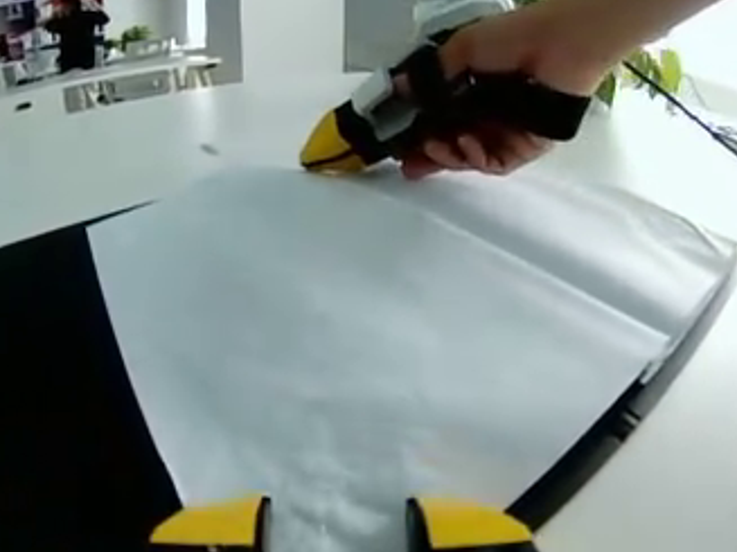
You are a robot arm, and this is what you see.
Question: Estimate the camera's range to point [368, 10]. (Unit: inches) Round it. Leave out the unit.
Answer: 127

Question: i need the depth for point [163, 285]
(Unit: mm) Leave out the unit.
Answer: 222

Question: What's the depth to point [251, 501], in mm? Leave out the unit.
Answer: 101

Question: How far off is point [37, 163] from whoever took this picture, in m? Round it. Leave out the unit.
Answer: 0.46

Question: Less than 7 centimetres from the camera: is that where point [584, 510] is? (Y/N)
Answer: N

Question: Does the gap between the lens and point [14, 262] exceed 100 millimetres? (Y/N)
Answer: Y

